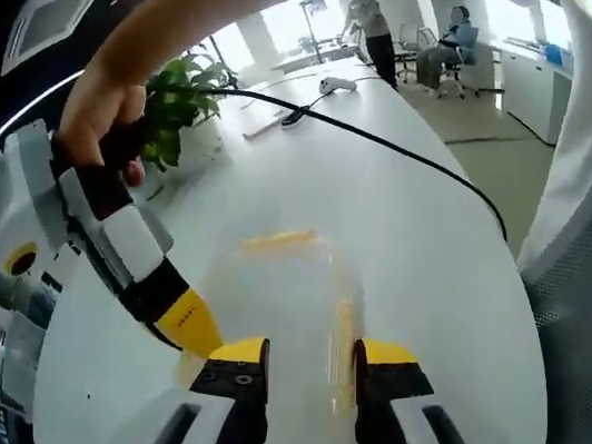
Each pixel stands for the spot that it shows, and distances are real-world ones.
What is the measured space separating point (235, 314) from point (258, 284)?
0.142 ft

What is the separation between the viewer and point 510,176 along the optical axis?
1.144 meters

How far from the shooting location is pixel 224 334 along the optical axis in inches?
8.81

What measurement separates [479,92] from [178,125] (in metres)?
3.577

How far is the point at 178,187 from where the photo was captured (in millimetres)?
569

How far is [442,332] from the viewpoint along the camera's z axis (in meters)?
0.150

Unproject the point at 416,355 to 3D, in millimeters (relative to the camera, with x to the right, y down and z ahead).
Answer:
(94, 106, 146)

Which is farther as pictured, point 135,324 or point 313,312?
point 135,324

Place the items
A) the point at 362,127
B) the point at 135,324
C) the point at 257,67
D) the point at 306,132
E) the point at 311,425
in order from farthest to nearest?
1. the point at 257,67
2. the point at 306,132
3. the point at 362,127
4. the point at 135,324
5. the point at 311,425

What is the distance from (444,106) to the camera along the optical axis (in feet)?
6.966

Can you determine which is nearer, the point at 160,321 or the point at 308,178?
the point at 160,321

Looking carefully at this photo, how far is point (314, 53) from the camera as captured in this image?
2916mm

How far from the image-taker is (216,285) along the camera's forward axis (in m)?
0.277

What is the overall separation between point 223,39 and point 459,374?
435.8 centimetres

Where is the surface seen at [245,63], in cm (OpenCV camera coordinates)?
(-89.8, -263.6, 323.4)

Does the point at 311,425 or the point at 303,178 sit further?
the point at 303,178

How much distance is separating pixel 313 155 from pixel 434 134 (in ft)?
0.747

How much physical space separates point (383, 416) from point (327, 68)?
1502mm

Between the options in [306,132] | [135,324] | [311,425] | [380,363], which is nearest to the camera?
[380,363]

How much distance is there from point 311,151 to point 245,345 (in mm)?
388

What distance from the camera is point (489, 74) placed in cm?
190.7

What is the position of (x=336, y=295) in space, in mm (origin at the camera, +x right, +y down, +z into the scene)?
(38, 70, 213)

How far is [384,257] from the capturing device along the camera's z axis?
0.223 metres
